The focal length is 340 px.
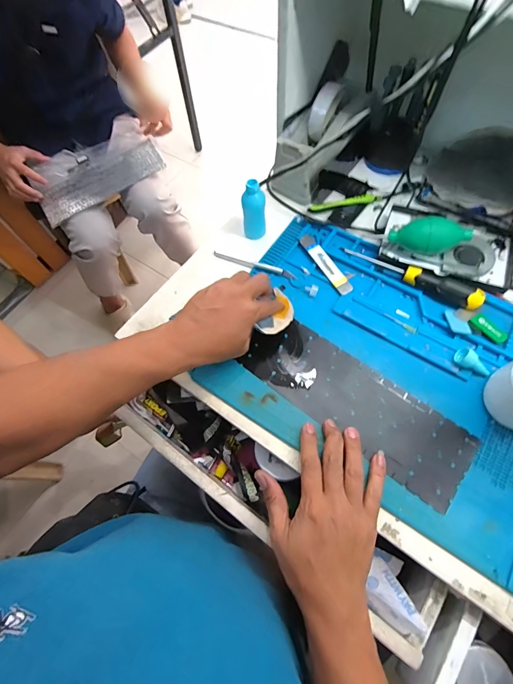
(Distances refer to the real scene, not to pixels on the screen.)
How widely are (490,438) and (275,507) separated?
263 millimetres

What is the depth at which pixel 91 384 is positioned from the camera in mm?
335

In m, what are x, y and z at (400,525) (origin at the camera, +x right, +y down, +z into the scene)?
(0.156, 0.198, 0.365)

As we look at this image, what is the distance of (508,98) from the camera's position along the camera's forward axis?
19.91 inches

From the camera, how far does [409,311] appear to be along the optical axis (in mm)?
469

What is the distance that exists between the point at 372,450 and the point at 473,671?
0.228m

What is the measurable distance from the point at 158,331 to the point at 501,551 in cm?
42.9

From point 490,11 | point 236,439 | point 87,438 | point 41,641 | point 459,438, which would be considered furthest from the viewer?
point 87,438

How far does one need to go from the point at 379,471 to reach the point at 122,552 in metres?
0.268

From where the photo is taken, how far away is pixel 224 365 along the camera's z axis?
44.7cm

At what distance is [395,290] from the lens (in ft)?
1.591

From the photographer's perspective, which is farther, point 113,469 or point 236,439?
point 113,469

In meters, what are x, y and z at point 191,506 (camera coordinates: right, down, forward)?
(-0.106, 0.267, 0.549)

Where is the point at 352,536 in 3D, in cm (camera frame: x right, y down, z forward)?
(9.4, 19.2, 33.2)

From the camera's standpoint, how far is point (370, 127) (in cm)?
57.4

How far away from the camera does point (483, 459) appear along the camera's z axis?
0.386 meters

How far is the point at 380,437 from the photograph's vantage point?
0.399 metres

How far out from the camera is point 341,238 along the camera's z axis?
0.522m

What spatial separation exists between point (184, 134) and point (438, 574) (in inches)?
77.31

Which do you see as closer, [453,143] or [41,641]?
[41,641]

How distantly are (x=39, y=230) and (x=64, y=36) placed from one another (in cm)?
71.4

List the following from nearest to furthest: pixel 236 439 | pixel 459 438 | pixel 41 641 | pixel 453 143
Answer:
pixel 41 641, pixel 459 438, pixel 236 439, pixel 453 143

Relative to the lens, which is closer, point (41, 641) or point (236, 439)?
point (41, 641)
